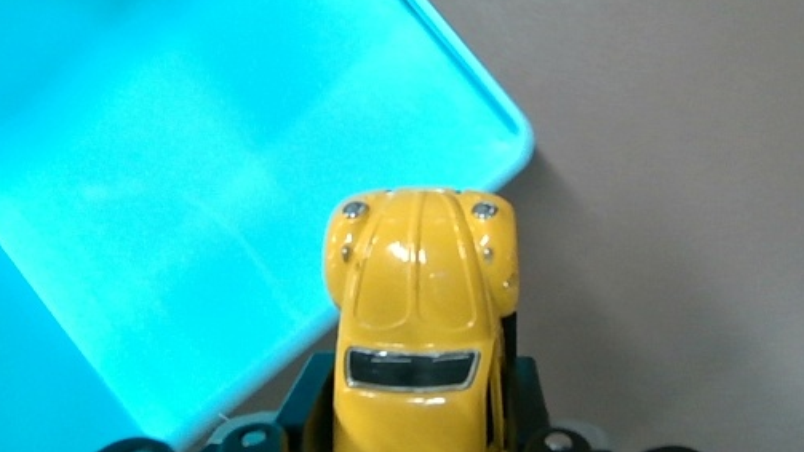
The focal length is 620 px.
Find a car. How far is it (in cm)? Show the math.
Pixel: (419, 347)
Edge pixels: (334, 372), (512, 372)
Apparent size = 512 - 334 = 178 px
True size ≈ 4.3 cm
Distance from the camera = focal length · true size / apparent size = 620 · 4.3 / 178 = 15.0 cm
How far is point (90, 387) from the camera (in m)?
0.381
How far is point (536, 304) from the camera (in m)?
0.348
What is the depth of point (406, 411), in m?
0.136
